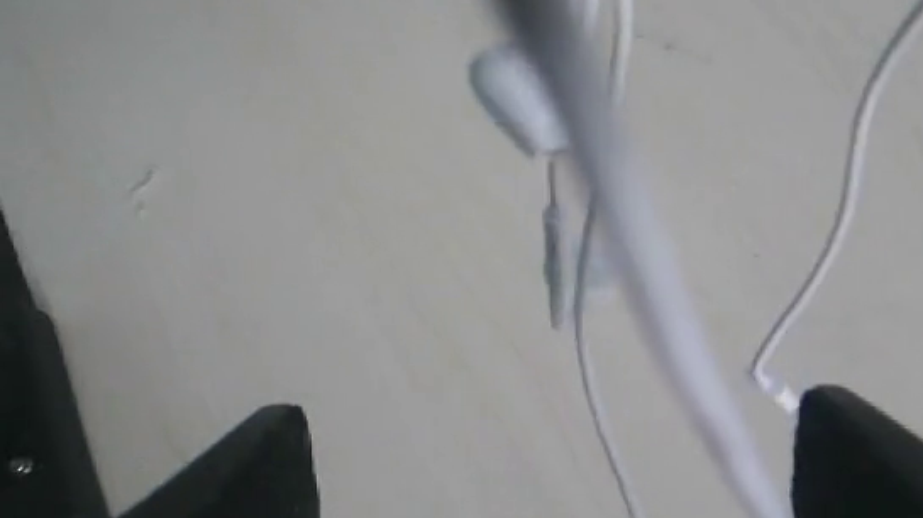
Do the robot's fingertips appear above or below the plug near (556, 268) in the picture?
In the picture, the robot's fingertips are below the plug near (556, 268).
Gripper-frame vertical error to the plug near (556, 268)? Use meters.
Go 0.089 meters down.
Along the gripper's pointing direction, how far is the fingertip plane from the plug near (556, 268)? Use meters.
Still 0.274 meters.
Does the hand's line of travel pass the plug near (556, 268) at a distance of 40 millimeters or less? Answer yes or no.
no
